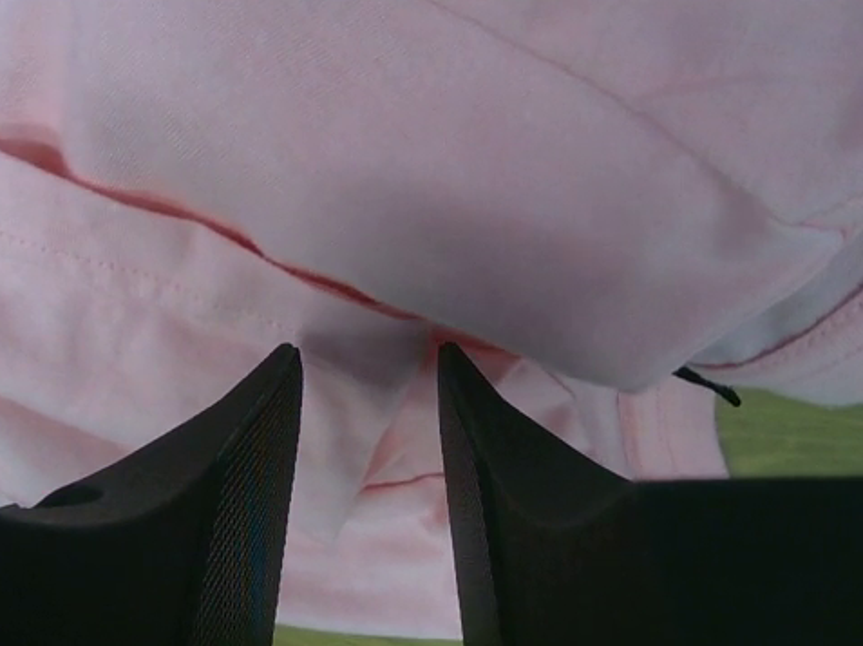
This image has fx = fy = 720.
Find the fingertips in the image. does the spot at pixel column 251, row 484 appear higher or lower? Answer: lower
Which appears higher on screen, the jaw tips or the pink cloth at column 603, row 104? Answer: the pink cloth at column 603, row 104
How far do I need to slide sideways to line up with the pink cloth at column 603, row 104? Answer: 1.3 inches to the right
